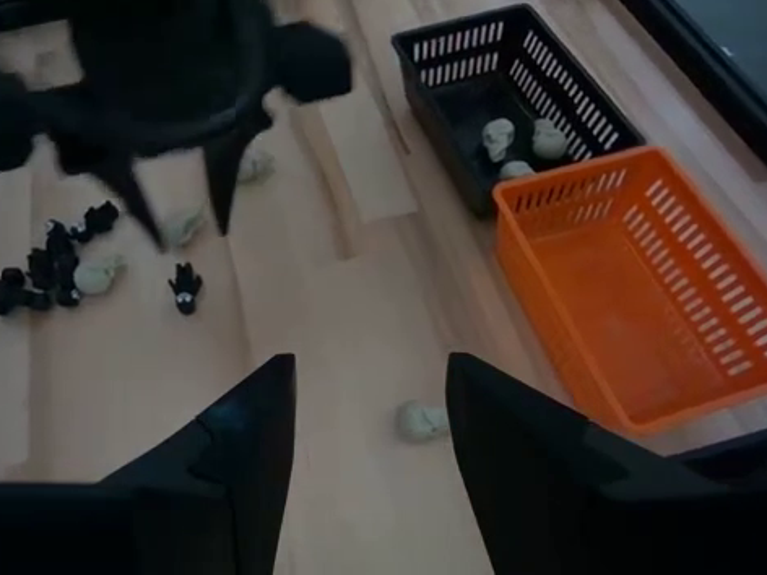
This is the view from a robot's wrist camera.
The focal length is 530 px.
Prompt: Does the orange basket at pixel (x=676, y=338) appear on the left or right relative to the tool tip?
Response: It's right for the orange basket at pixel (x=676, y=338).

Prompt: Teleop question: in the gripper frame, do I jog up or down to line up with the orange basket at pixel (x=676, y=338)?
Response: You'd move down.

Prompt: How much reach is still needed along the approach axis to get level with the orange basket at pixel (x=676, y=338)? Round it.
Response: About 19 centimeters.

